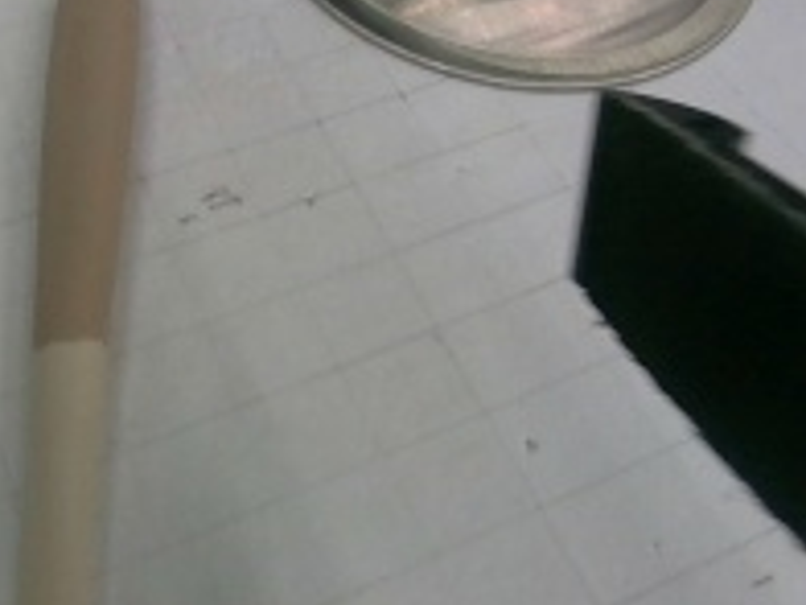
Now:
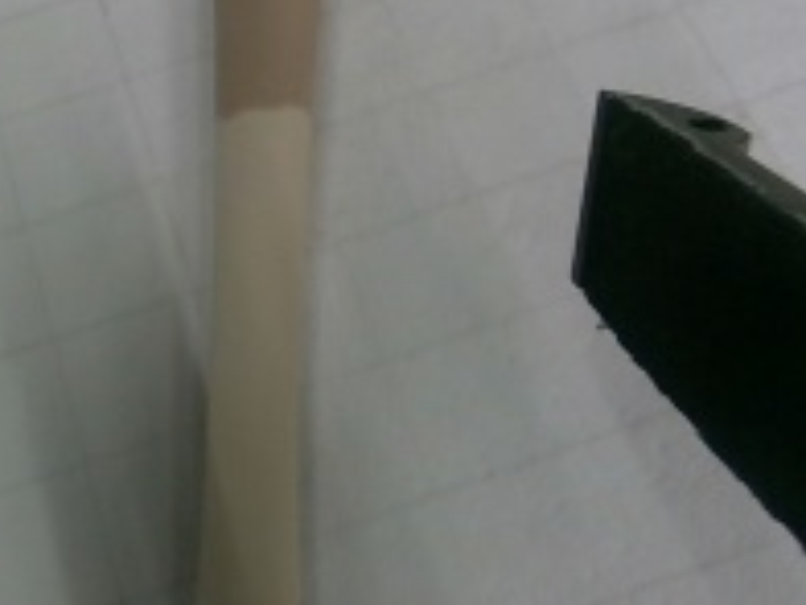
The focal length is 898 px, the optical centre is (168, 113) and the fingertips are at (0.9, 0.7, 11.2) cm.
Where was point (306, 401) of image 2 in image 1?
[102, 588]
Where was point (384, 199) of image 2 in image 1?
[168, 412]
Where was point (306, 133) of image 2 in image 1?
[103, 362]
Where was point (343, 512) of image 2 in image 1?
out of view
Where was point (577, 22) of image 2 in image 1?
[319, 265]
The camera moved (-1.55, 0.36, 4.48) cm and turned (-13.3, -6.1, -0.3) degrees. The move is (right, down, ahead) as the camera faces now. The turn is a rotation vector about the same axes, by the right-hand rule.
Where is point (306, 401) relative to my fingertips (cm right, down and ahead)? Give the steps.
In image 1: (102, 588)
Lens distortion: small
Corrected for the turn = (102, 588) rotated by (13.3, 6.1, 0.3) degrees = (198, 346)
Disparity in x = 198 - 306 = -108 px
Pixels from centre = 198 - 168 = 30 px
Depth = (focal length · move right - pixels from centre · move ahead) / disparity = (898 · (-1.55) - 30 · 4.48) / (-108) = (-1391.9 - 134.4) / (-108) = -1526.3 / (-108) = 14.1 cm
Right of the camera = (x - centre x) · depth / focal length = (306 - 168) · 14.1 / 898 = 2.2 cm
Down from the camera = (y - centre y) · depth / focal length = (401 - 113) · 14.1 / 898 = 4.5 cm
Offset = (right, down, depth) - fingertips = (2.2, 4.5, 14.1) - (0.9, 0.7, 11.2) = (1.3, 3.8, 2.9) cm
Is that point where the fingertips would close? no
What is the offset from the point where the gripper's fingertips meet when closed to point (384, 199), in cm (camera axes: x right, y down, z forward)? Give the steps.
In image 1: (168, 412)
Lens distortion: small
Corrected for the turn = (168, 412) rotated by (13.3, 6.1, 0.3) degrees = (261, 194)
Disparity in x = 261 - 384 = -123 px
Pixels from centre = 261 - 168 = 93 px
Depth = (focal length · move right - pixels from centre · move ahead) / disparity = (898 · (-1.55) - 93 · 4.48) / (-123) = (-1391.9 - 416.64) / (-123) = -1808.54 / (-123) = 14.7 cm
Right of the camera = (x - centre x) · depth / focal length = (384 - 168) · 14.7 / 898 = 3.5 cm
Down from the camera = (y - centre y) · depth / focal length = (199 - 113) · 14.7 / 898 = 1.4 cm
Offset = (right, down, depth) - fingertips = (3.5, 1.4, 14.7) - (0.9, 0.7, 11.2) = (2.6, 0.7, 3.5) cm
Is that point where the fingertips would close? no
